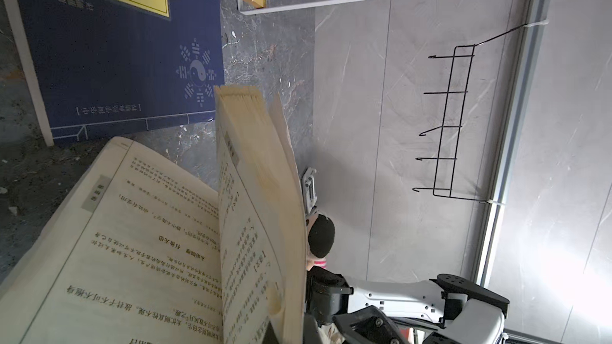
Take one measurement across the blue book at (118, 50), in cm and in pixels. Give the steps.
True size ≈ 17.8 cm
Edges: (20, 55), (220, 46)
Apparent size = sqrt((220 - 20)^2 + (55 - 46)^2) = 200 px
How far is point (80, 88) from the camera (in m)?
0.170
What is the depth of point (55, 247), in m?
0.139
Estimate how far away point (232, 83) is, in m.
0.344
